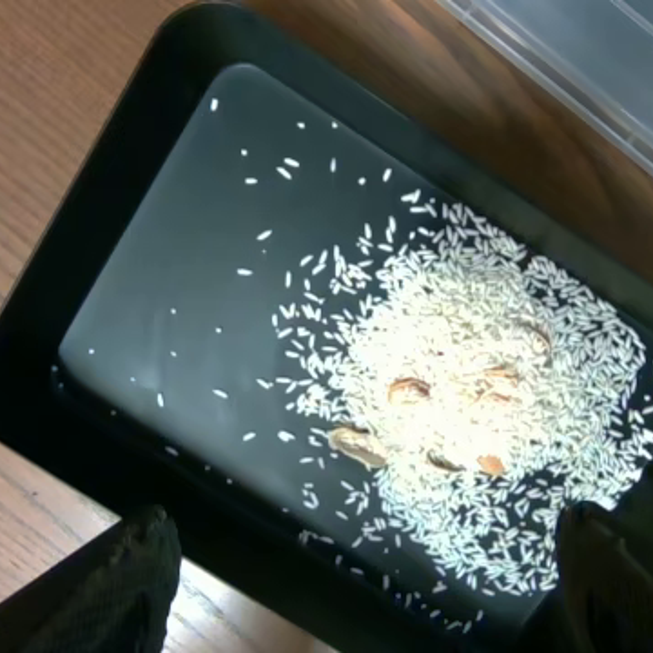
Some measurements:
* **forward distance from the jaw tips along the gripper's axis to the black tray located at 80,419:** 15 centimetres
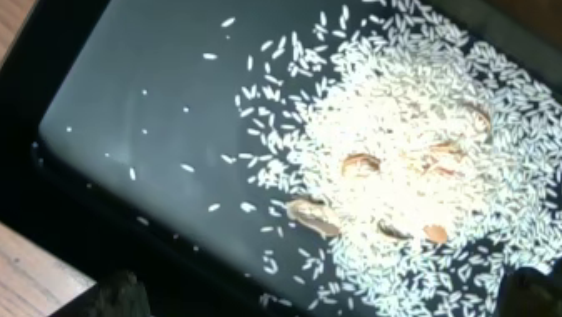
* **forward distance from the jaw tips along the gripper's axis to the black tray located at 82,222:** 14 centimetres
